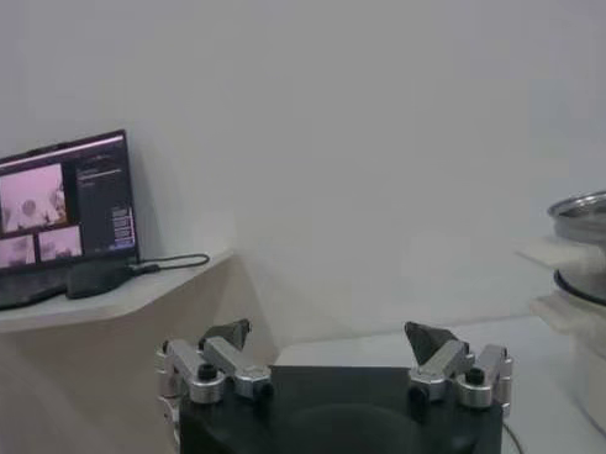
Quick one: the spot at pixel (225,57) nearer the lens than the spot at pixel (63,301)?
No
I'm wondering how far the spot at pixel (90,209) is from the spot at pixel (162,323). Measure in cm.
27.2 centimetres
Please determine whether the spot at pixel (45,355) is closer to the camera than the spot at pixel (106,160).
No
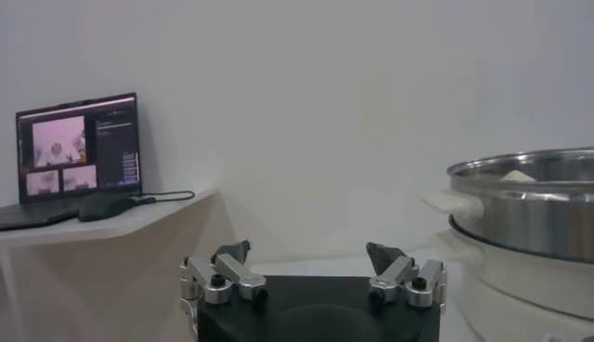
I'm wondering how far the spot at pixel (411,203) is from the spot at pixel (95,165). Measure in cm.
79.3 centimetres
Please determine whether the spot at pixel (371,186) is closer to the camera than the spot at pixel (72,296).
Yes
